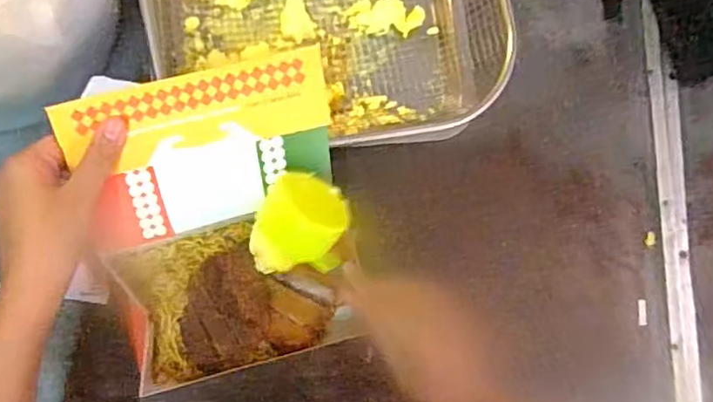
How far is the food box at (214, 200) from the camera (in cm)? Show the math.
Edge pixels: (183, 73), (265, 363)
Real size ≈ 21.2 cm
Apparent size = √((265 − 183)² + (363 − 73)²) = 301 px
Focal length ≈ 620 px
Depth = focal length × real size ÷ apparent size = 620 × 21.2 ÷ 301 = 43.7 cm
